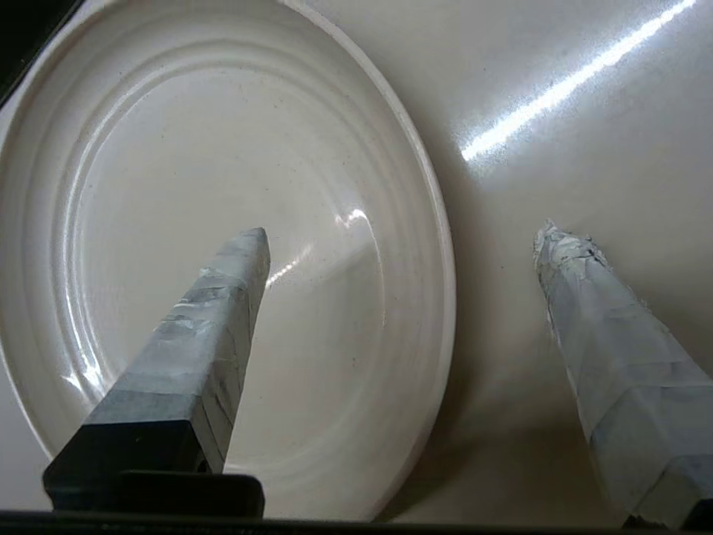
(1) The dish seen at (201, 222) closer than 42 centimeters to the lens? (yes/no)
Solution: yes
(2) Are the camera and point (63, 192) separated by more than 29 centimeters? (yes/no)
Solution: no
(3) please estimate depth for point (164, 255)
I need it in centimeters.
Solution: ~19.5 centimeters
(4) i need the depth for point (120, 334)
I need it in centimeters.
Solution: ~20.7 centimeters
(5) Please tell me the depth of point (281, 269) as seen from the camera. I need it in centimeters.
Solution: ~17.5 centimeters
